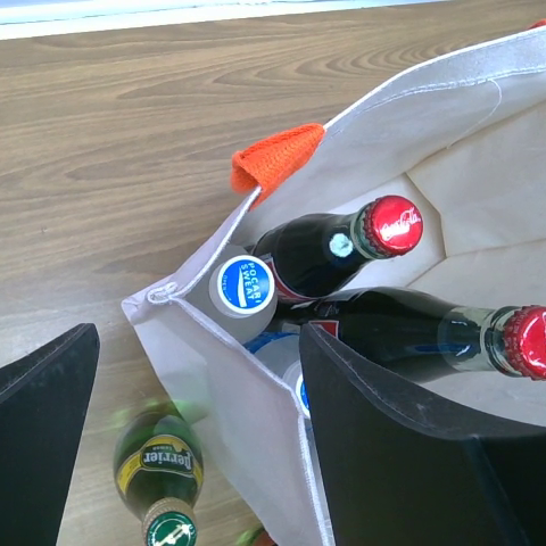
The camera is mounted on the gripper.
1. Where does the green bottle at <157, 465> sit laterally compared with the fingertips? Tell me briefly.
Close to 3.1 cm left.
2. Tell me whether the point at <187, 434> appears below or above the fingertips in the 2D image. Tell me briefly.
In the 2D image, the point at <187, 434> is below the fingertips.
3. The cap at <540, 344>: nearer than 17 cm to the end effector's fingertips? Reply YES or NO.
YES
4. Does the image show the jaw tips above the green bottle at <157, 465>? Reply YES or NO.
YES.
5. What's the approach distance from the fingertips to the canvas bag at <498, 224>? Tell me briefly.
The canvas bag: 19.5 cm.
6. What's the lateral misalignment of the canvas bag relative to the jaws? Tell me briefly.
Roughly 24.7 cm right for the canvas bag.
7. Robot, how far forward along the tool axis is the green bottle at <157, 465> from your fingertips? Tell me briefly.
Still 0.6 cm.
